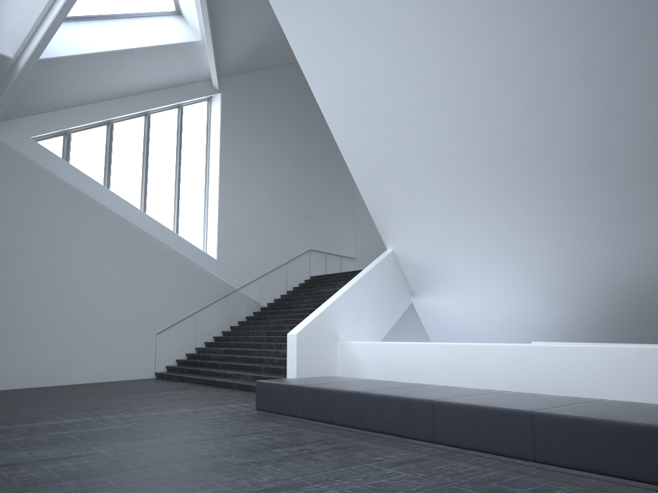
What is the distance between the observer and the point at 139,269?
53.9 ft

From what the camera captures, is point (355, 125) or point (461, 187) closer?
point (461, 187)

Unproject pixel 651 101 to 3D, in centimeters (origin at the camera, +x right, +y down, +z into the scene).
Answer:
(459, -207, 809)

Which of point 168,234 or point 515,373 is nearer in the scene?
point 515,373

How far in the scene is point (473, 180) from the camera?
39.3 ft

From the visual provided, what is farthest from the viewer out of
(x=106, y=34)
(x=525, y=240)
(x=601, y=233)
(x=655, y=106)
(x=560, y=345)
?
(x=106, y=34)

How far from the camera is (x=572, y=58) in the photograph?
8385 millimetres

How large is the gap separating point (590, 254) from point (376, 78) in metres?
5.55

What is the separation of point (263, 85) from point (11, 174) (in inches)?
417

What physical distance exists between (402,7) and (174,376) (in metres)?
11.0

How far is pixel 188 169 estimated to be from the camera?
19.1 meters

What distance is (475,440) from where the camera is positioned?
5526 mm

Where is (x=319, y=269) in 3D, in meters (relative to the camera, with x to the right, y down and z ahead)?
(-0.39, 0.98, 23.74)

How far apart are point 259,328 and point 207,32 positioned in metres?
8.86

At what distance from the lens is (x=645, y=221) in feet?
32.2

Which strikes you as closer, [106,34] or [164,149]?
[106,34]

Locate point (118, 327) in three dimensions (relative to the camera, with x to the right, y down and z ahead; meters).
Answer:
(-5.79, 2.24, 15.69)

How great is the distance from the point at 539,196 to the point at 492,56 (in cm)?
312

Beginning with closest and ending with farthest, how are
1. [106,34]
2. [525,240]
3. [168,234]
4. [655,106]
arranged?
1. [655,106]
2. [525,240]
3. [106,34]
4. [168,234]

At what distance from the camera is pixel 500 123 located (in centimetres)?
1028

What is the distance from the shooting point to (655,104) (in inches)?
319

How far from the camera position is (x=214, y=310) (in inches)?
736

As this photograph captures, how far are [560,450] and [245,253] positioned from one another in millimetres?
16128
